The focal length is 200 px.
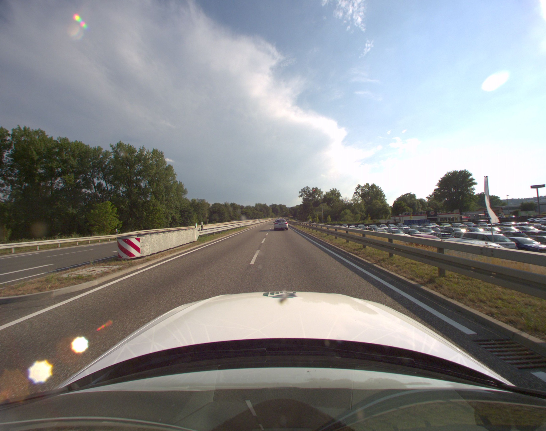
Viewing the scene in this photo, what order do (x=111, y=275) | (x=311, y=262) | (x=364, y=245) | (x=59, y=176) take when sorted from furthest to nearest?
(x=59, y=176) → (x=364, y=245) → (x=311, y=262) → (x=111, y=275)

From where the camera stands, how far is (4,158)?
68.1 metres

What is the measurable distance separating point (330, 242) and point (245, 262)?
21.0 feet

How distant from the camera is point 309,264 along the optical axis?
6776mm

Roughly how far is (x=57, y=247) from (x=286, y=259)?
2293 centimetres

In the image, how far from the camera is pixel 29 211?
214ft

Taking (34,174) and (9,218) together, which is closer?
(9,218)

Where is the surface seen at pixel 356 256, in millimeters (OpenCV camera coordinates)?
(3046, 1588, 7837)

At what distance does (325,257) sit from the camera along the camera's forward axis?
8029 mm

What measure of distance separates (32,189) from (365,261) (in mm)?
99279

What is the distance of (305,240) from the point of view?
14616 millimetres

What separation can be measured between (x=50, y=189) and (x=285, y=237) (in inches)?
3743

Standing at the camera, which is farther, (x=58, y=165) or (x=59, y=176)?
(x=59, y=176)

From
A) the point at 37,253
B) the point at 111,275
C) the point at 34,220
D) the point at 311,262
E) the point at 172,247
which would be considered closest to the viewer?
the point at 111,275

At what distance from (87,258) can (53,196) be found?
85906 mm

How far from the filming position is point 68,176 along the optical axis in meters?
67.6

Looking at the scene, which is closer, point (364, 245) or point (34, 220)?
point (364, 245)

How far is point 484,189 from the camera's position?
17.1 m

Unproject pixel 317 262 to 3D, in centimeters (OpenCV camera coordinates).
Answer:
(140, 164, 700)

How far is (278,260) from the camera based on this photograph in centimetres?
756

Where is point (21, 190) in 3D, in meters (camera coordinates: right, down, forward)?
(-85.81, -7.79, 68.54)

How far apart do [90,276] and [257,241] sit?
10.4 m

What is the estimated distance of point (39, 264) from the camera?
9.03 meters
